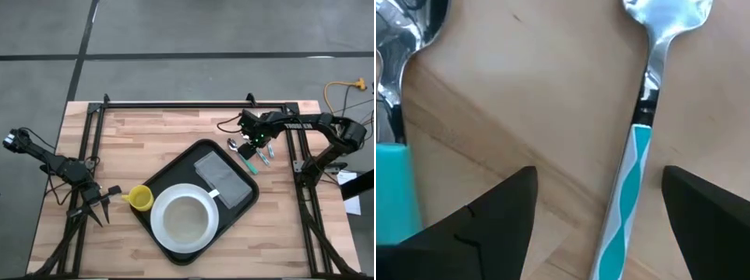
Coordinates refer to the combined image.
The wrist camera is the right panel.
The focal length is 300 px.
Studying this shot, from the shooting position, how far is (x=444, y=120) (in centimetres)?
10.5

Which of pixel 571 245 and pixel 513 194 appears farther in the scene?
pixel 571 245

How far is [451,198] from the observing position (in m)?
0.114

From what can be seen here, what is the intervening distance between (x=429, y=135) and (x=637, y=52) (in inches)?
2.97

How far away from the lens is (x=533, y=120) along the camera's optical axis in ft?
0.338

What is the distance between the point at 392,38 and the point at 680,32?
0.288 ft

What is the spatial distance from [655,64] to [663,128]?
2.2 cm

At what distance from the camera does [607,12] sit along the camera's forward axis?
91mm

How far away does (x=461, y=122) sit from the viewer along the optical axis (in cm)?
10.5

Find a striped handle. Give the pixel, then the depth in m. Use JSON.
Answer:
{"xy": [640, 152], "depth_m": 0.099}

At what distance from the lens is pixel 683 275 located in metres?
0.120

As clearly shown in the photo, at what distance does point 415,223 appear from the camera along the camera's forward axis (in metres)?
0.106

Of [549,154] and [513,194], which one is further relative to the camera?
[549,154]

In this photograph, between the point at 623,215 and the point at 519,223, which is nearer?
the point at 519,223

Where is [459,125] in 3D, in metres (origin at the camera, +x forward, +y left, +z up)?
(0.105, 0.035, 0.005)

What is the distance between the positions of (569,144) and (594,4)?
0.046 metres

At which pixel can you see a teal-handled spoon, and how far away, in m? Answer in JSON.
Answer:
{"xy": [393, 77], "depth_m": 0.096}

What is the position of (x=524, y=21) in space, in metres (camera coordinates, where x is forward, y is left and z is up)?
(0.093, 0.012, 0.036)

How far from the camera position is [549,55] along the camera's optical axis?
9.6cm
